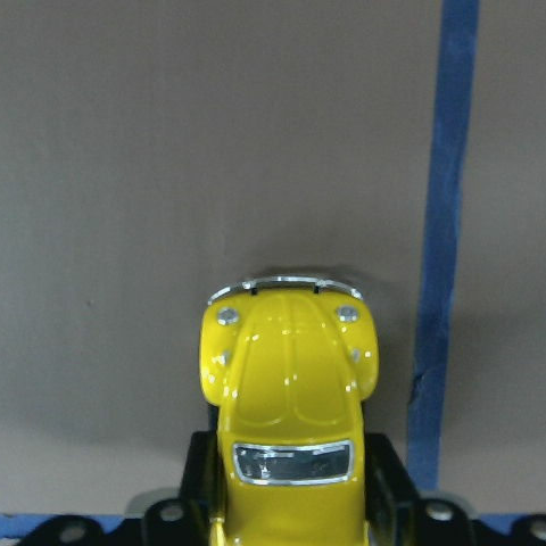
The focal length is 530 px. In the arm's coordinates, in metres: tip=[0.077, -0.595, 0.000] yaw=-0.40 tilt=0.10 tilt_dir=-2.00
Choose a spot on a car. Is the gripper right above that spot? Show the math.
Car: at (288, 353)
Going straight down, the gripper lands at: (288, 463)
Offset right in the picture ~ -0.001 m
Offset up in the picture ~ 0.041 m
Picture right, in the arm's axes = (cos(yaw), sin(yaw)) = (cos(-0.40), sin(-0.40)) = (0.921, -0.389)
Picture up, in the arm's axes = (-sin(yaw), cos(yaw)) = (0.389, 0.921)
Move = offset right * picture right + offset up * picture up = -0.001 * (0.921, -0.389) + 0.041 * (0.389, 0.921) = (0.015, 0.038) m
New position = tip + move = (0.077, -0.595) + (0.015, 0.038) = (0.092, -0.557) m
Distance to move = sqrt(0.015**2 + 0.038**2) = 0.041 m
Lined up (within 0.02 m)? 0.041 >= 0.02, so no
